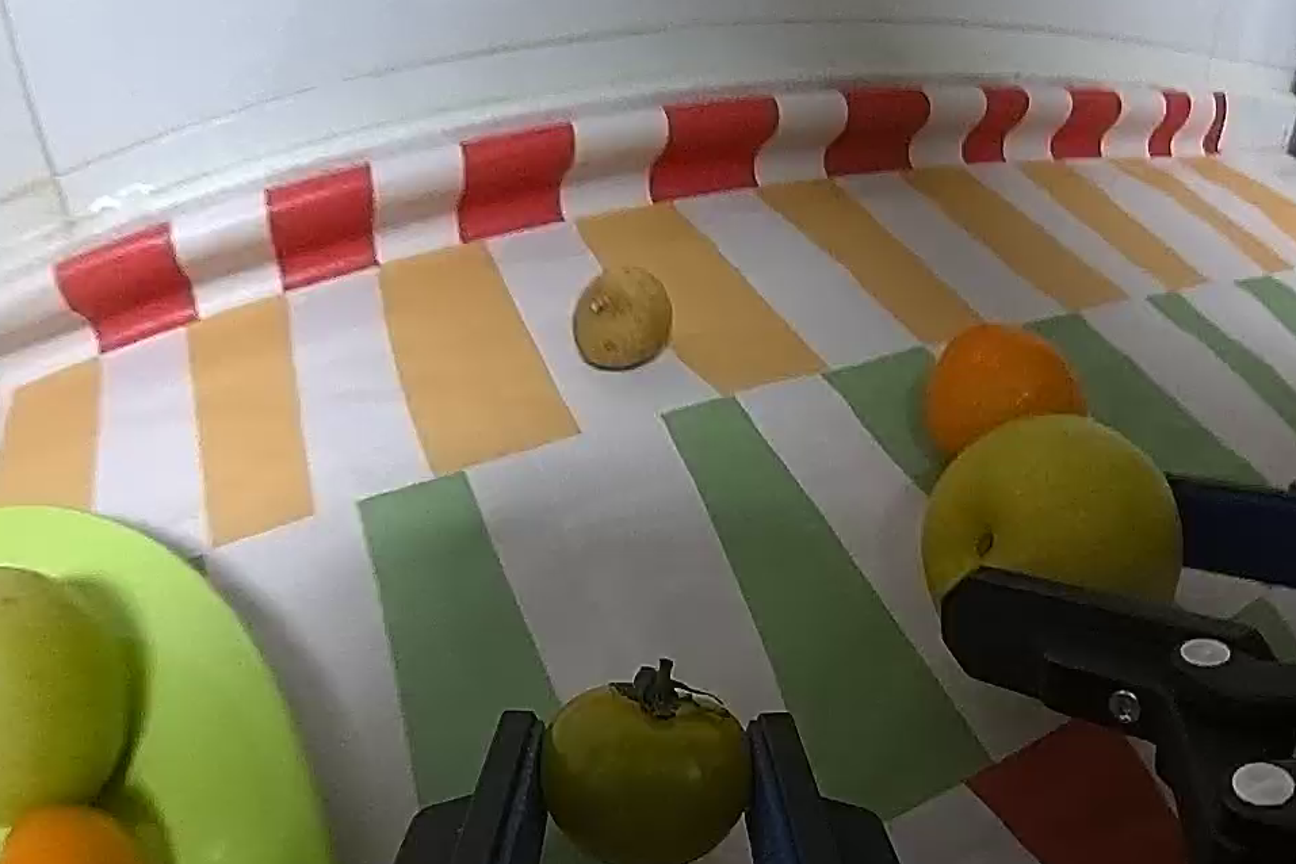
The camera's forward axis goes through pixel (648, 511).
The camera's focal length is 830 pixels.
Q: Suppose the camera sits at the origin with axes x right, y down, z forward. Where, in inches, is the pale green apple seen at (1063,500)?
A: (2.8, -0.2, 5.1)
